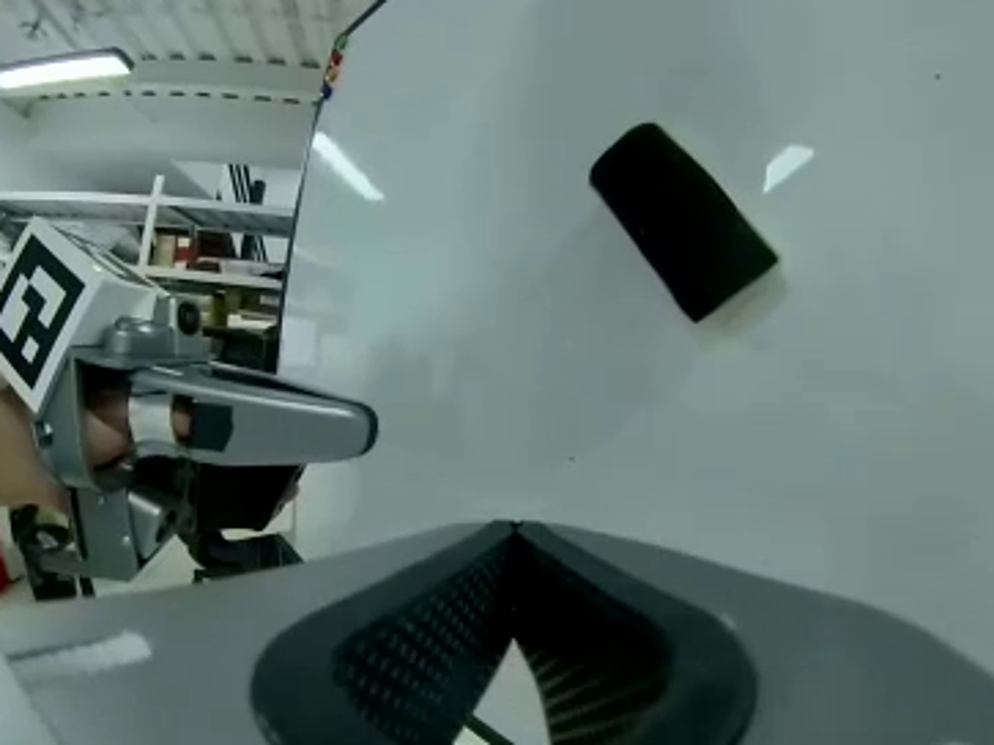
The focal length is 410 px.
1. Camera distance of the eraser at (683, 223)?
The camera is 21.8cm from the eraser at (683, 223).
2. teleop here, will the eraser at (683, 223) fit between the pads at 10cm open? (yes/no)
Yes.
